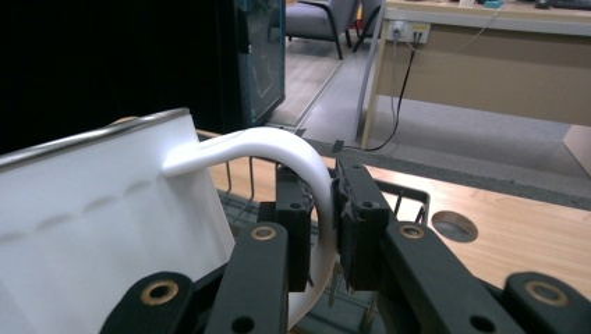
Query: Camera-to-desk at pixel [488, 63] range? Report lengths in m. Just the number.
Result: 1.30
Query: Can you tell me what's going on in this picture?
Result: A black two-fingered gripper is closed around the handle of a white mug with a dark rim, above a wire basket on a wooden surface in an office-like room.
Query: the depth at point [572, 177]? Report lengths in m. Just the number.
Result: 1.61
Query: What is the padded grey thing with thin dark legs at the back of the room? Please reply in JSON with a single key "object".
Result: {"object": "chair"}
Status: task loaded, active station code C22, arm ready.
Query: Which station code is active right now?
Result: C22
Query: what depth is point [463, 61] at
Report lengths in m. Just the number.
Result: 1.33
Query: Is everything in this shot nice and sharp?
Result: No, the image is slightly soft, and the closest parts are a bit blurry.
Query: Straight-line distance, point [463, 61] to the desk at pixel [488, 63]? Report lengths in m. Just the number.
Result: 0.10
